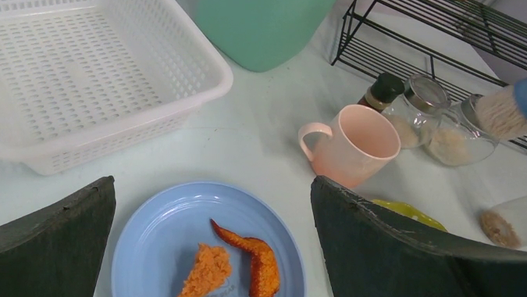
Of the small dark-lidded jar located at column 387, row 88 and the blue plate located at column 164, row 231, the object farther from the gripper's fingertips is the small dark-lidded jar.
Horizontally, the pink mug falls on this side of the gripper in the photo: right
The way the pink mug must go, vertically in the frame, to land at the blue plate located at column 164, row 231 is down.
